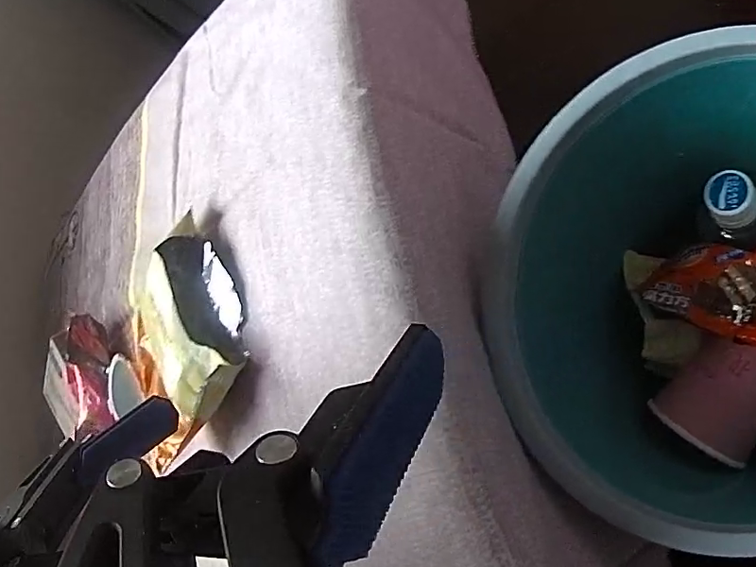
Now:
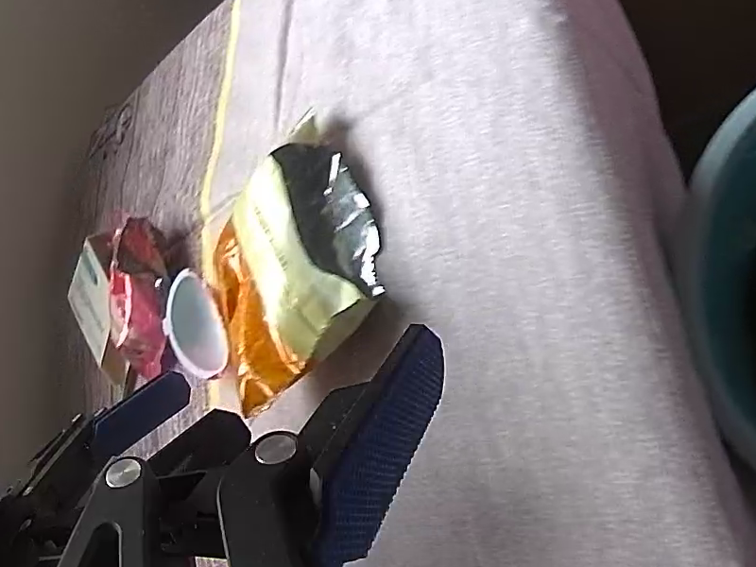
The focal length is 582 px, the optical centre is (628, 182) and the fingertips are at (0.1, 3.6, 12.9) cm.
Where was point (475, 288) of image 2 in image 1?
[308, 346]
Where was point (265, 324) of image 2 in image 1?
[167, 393]
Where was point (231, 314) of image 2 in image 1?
[148, 388]
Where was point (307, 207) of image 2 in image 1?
[184, 291]
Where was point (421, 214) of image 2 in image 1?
[269, 286]
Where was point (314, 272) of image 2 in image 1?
[191, 346]
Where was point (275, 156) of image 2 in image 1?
[158, 250]
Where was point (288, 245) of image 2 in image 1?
[172, 325]
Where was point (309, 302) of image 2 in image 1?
[190, 371]
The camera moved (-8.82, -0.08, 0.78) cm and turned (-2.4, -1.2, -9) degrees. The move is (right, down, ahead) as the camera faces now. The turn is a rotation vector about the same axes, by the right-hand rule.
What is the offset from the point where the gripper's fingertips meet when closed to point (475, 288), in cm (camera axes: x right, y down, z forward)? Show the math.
Match in image 1: (308, 346)
Lens distortion: too large to triangulate
Estimated depth ≈ 22.2 cm
Right of the camera ≈ -6.0 cm
Down from the camera ≈ 4.2 cm
Offset = (right, down, depth) − fingertips = (-6.0, 4.2, 22.2) − (0.1, 3.6, 12.9) = (-6.1, 0.6, 9.3) cm
Would closing now pinch that exact spot? no
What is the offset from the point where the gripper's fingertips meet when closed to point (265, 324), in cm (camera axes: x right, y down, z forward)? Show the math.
Match in image 1: (167, 393)
Lens distortion: too large to triangulate
Estimated depth ≈ 22.4 cm
Right of the camera ≈ -16.7 cm
Down from the camera ≈ 6.6 cm
Offset = (right, down, depth) − fingertips = (-16.7, 6.6, 22.4) − (0.1, 3.6, 12.9) = (-16.8, 3.0, 9.5) cm
Would closing now pinch that exact spot? no
